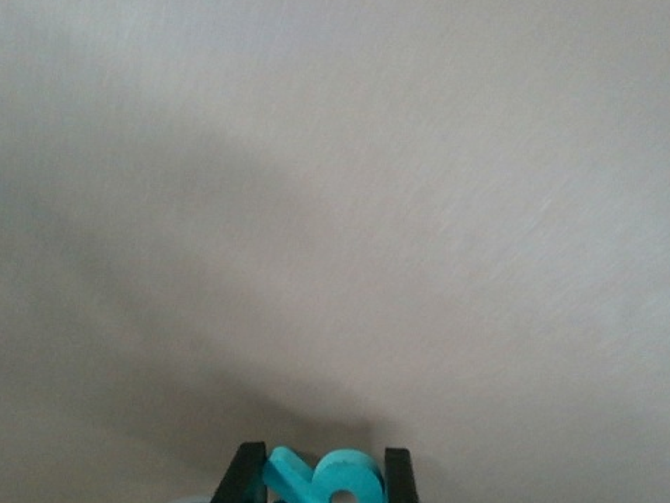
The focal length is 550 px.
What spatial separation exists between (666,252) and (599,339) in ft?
0.113

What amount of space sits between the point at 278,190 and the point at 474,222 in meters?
0.059

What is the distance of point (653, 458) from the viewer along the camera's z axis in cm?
17.1

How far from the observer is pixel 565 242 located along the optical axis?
16.5 centimetres

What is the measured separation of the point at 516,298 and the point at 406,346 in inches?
1.46

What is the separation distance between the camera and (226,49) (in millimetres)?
159

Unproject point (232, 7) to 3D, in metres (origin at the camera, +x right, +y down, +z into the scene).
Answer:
(-0.029, -0.068, 0.158)

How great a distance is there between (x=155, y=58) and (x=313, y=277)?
3.01 inches

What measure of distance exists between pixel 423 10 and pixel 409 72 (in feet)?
0.058

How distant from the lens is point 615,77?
16.2cm

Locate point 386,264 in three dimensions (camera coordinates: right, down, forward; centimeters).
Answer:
(1.6, 0.4, 16.5)

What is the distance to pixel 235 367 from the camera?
0.544 feet

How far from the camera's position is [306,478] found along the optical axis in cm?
14.3

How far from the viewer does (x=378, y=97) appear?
16.1 cm

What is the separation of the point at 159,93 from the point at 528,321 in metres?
0.129

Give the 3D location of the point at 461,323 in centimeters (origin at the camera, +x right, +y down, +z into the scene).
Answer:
(3.9, 2.3, 16.6)

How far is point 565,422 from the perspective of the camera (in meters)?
0.170

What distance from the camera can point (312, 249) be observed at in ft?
0.537
